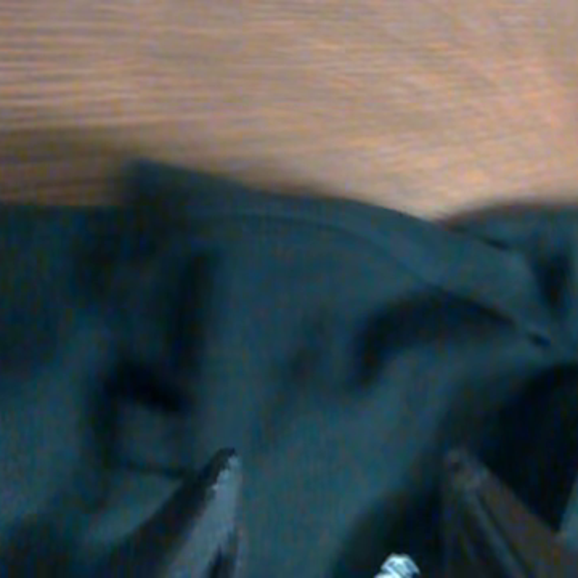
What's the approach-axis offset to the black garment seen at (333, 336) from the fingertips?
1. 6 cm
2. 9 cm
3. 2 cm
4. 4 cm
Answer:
2
